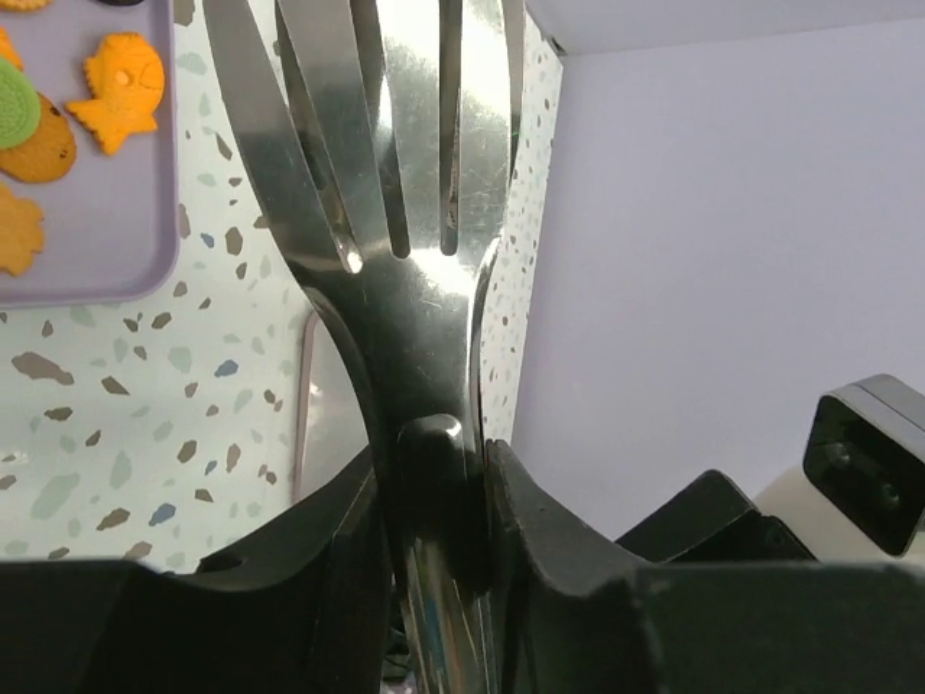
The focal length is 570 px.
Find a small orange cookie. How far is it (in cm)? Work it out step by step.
Position in the image: (20, 216)
Edge pixels: (22, 198), (22, 273)
Size in pixels = 273 − 198 = 75 px
Real size ≈ 3.5 cm
Depth = focal length × real size / size in pixels = 570 × 3.5 / 75 = 26.6 cm
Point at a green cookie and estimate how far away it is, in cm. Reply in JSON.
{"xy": [26, 109], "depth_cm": 24.5}
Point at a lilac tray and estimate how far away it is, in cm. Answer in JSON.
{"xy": [110, 210], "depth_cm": 30.6}
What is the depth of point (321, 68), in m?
0.086
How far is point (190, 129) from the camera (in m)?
0.344
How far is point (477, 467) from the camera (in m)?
0.113
